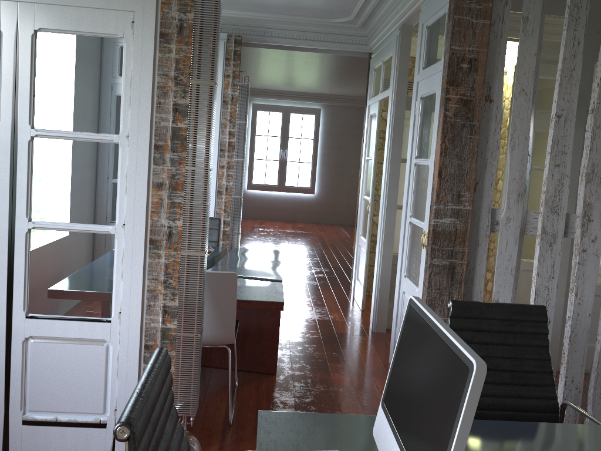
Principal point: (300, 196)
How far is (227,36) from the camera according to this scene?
5.43 m

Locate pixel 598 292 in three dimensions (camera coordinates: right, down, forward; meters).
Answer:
(2.38, 0.76, 4.14)

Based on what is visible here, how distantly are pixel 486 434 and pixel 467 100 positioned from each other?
141cm

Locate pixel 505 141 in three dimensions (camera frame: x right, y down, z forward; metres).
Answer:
(2.38, -0.63, 6.02)

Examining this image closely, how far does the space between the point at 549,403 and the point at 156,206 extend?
189cm

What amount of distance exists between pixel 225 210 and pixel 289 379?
2.34m

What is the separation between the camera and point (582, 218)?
2507 mm

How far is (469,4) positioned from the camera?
2348 mm

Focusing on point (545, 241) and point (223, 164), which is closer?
point (545, 241)

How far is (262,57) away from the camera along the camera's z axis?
7884 millimetres

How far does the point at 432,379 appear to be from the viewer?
3.83 ft

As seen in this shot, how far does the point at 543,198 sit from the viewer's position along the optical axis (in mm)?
2495

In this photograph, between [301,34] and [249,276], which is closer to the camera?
[249,276]

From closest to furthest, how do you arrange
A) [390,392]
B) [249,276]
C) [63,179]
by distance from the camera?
[390,392] < [63,179] < [249,276]

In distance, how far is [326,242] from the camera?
380 inches

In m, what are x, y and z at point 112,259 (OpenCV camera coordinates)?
(-0.90, 0.30, 2.49)

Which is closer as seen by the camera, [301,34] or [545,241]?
[545,241]

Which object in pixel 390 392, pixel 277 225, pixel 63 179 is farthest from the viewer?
pixel 277 225

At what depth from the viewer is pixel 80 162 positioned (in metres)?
2.44

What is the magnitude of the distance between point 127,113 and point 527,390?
212cm

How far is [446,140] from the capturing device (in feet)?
7.86

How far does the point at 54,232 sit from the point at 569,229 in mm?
2475

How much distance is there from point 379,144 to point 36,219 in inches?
164
